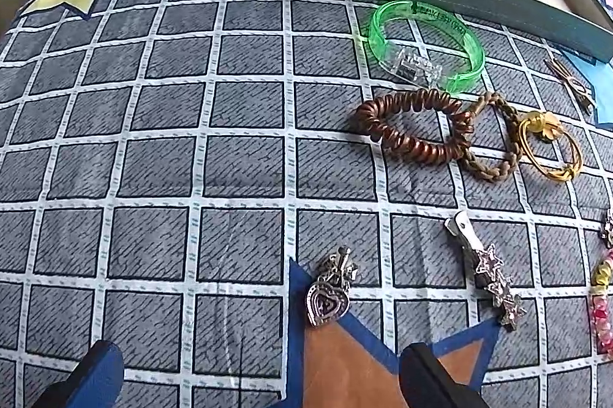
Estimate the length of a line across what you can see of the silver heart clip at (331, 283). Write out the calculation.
True size ≈ 3.5 cm
Endpoints: (321, 325), (342, 246)
Size in the image = √((342 − 321)² + (325 − 246)²) = 82 px
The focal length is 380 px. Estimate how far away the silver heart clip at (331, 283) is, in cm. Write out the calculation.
Depth = focal length × true size ÷ size in the image = 380 × 3.5 ÷ 82 = 16.2 cm
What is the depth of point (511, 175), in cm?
17.4
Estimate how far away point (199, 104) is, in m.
0.193
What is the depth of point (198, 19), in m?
0.216
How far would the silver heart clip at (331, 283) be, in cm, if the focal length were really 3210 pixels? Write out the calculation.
Depth = focal length × true size ÷ size in the image = 3210 × 3.5 ÷ 82 = 137.0 cm
